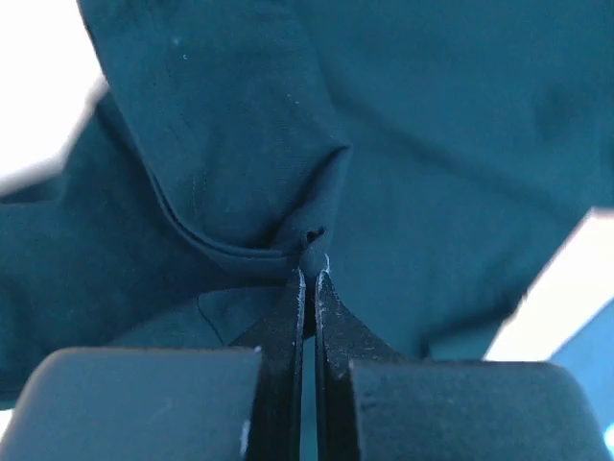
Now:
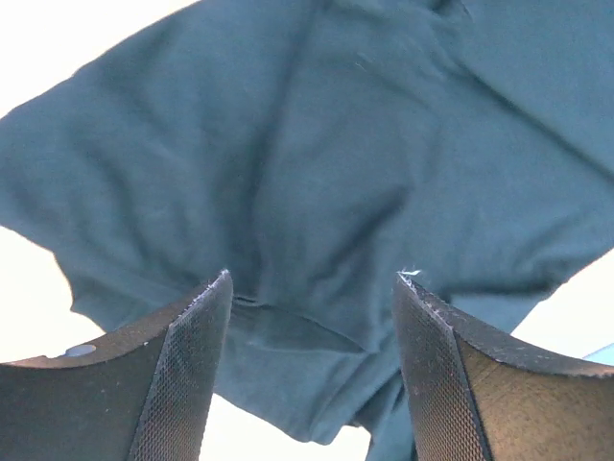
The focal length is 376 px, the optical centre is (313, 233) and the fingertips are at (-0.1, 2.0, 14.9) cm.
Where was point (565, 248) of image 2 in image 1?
[518, 266]
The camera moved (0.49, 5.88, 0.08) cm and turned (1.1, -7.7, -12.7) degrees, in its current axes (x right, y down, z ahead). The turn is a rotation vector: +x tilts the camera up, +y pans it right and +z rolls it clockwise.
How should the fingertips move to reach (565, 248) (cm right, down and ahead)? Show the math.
Same point in image 1: (518, 266)
Lens distortion: small
Corrected for the turn = (518, 266) rotated by (-1.1, 7.7, 12.7) degrees = (575, 331)
Disparity in y = 331 - 248 = 83 px
Pixels from centre = 331 - 233 = 98 px
Depth = (focal length · move down - pixels from centre · move ahead) / disparity = (376 · 5.88 - 98 · 0.08) / 83 = (2210.88 - 7.84) / 83 = 2203.04 / 83 = 26.5 cm
Right of the camera ≈ 18.0 cm
Down from the camera ≈ 1.1 cm
From the fingertips = (right, down, depth) - fingertips = (18.0, 1.1, 26.5) - (-0.1, 2.0, 14.9) = (18.1, -0.9, 11.6) cm
Between the fingers? no
